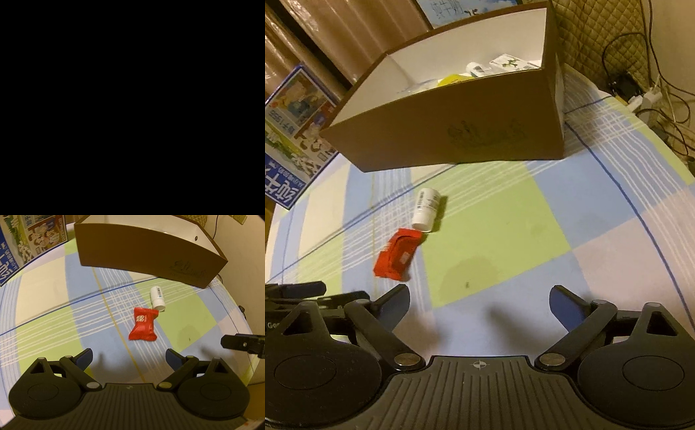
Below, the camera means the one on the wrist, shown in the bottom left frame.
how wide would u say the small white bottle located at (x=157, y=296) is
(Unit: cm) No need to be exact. I'd put it at 3 cm.
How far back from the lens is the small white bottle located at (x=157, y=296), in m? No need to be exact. Estimated at 0.23 m.
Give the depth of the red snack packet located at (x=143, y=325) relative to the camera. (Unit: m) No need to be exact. Its depth is about 0.21 m.
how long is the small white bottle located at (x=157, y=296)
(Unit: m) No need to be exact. Around 0.05 m, longest side.
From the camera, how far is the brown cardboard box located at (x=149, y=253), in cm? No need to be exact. 22 cm, roughly.
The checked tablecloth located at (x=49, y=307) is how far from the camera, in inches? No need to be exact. I'd estimate 9 in.
